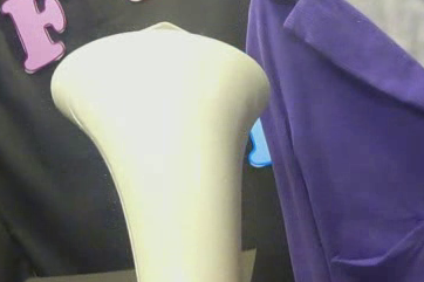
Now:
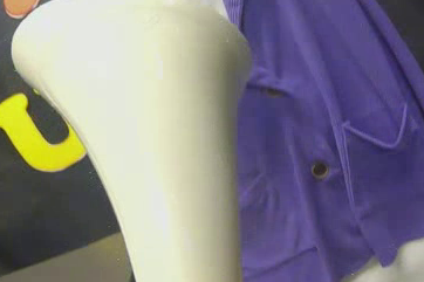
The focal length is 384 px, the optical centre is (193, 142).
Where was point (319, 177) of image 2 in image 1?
out of view
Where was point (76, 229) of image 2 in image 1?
hidden
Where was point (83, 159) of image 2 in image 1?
hidden
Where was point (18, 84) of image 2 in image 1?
hidden
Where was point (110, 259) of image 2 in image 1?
out of view
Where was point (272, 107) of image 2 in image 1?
out of view
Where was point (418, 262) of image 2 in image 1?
out of view
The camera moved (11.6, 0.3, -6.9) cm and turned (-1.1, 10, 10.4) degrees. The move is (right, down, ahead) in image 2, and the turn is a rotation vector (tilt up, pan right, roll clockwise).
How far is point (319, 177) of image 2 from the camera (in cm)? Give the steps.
Same point in image 1: out of view, so can't triangulate
Depth ≈ 43.3 cm
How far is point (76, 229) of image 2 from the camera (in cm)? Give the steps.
Same point in image 1: hidden, so can't triangulate
Depth ≈ 113.3 cm
